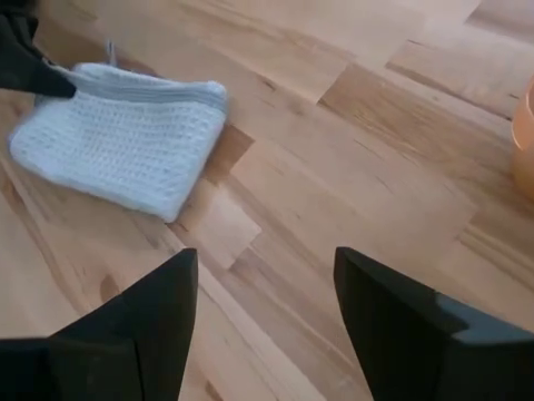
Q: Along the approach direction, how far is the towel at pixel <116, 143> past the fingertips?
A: 187mm
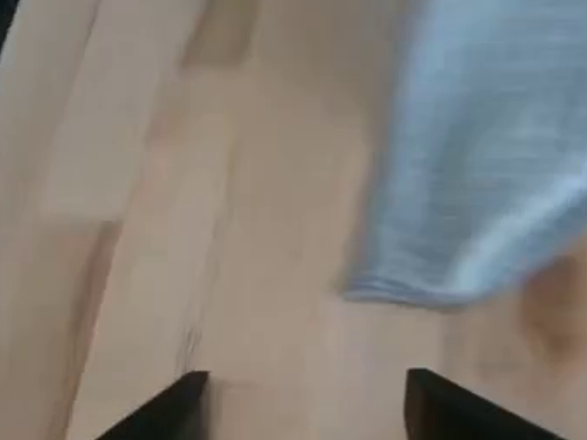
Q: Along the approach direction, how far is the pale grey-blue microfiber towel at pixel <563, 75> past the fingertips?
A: 104mm
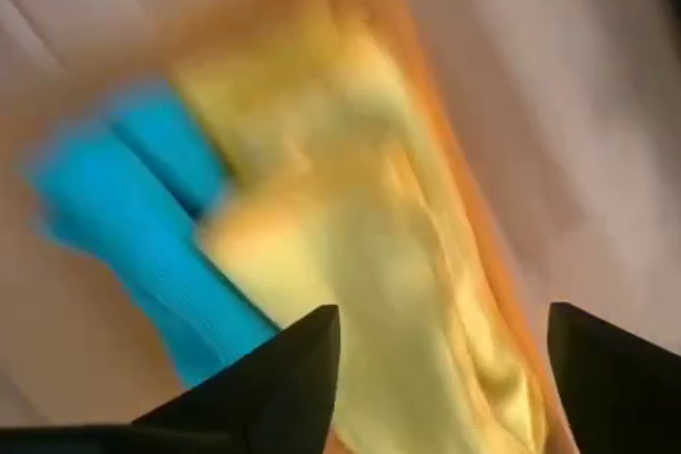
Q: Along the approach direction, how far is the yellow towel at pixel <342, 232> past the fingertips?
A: 79mm
